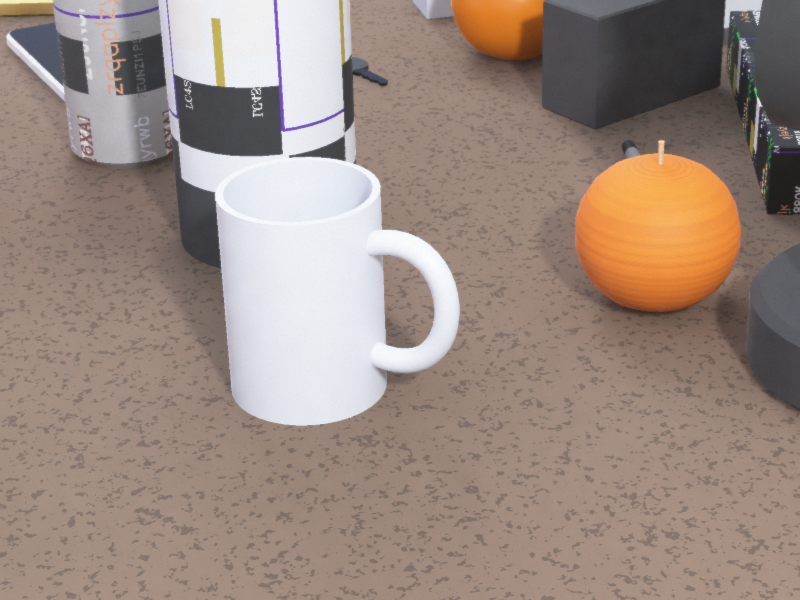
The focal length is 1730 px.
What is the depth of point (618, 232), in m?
0.741
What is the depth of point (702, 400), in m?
0.708
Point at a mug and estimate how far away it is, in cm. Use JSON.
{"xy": [316, 290], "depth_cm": 67.1}
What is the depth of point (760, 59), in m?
0.661
